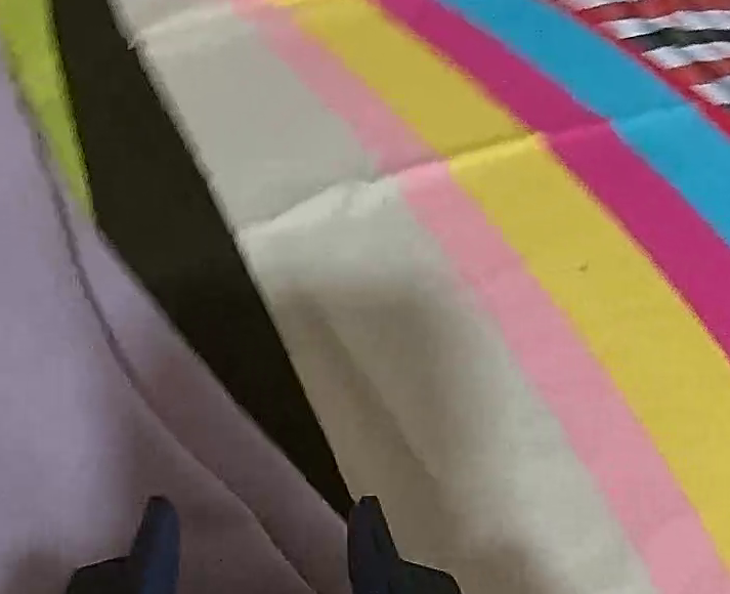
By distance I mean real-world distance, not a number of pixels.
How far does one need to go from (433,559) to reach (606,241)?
0.395ft

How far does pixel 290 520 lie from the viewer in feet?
0.431

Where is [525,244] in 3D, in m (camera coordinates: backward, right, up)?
(-0.197, 0.051, 0.017)

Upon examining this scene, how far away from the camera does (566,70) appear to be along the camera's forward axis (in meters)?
0.274

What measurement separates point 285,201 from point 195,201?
3.1 cm

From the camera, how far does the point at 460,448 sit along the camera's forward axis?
151 mm

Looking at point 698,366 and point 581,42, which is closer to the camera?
point 698,366

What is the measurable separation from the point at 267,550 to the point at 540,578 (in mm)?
62

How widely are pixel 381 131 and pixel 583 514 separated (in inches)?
6.09

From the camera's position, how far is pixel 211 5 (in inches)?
12.60

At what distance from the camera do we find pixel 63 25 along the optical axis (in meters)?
0.313

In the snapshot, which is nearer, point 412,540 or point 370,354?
point 412,540

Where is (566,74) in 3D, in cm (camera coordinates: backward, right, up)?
(-27.2, 9.6, 10.3)

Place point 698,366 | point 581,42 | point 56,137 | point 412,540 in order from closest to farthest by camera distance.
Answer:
1. point 412,540
2. point 698,366
3. point 56,137
4. point 581,42

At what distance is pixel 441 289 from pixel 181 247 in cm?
8.1

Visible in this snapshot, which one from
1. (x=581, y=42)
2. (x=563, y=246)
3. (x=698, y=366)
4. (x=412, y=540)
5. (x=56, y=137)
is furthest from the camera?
(x=581, y=42)

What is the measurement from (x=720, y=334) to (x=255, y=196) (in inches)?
6.21

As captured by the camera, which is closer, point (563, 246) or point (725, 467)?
point (725, 467)

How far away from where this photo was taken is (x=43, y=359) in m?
0.149

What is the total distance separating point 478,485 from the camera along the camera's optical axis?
0.144 metres

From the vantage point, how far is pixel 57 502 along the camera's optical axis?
0.418ft

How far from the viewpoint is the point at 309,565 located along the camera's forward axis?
0.408 ft

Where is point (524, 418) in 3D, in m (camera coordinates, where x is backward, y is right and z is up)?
(-0.157, 0.041, -0.030)
